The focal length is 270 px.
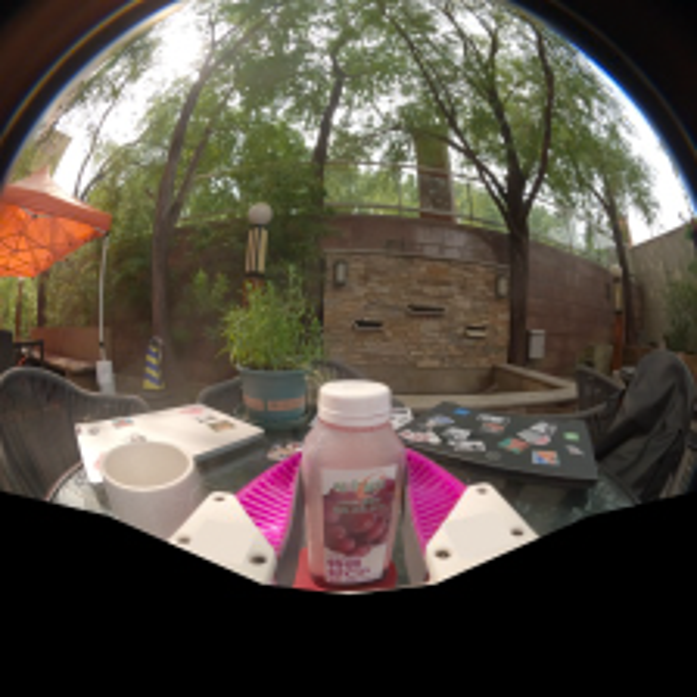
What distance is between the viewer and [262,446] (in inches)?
15.31

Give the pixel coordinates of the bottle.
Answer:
(353, 483)

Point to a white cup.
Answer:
(144,480)

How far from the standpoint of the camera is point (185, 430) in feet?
1.212

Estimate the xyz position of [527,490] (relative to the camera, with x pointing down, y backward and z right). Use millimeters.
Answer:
(174, -241, 216)

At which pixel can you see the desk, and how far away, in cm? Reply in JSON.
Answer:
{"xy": [499, 474], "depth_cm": 28.4}

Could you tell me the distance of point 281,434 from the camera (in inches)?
17.39

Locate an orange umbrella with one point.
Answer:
[38,225]

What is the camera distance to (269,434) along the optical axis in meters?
0.435

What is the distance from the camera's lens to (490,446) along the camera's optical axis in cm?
35.0

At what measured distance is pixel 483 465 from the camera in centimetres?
30.1

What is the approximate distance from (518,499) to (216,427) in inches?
17.86

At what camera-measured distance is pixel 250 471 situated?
1.026 ft

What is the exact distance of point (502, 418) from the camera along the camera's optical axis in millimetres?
473

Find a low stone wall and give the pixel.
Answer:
(418,312)

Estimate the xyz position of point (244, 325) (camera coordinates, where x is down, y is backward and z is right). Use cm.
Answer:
(-4.1, -47.8, -19.7)

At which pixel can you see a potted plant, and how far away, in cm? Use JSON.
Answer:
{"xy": [275, 343], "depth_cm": 47.4}
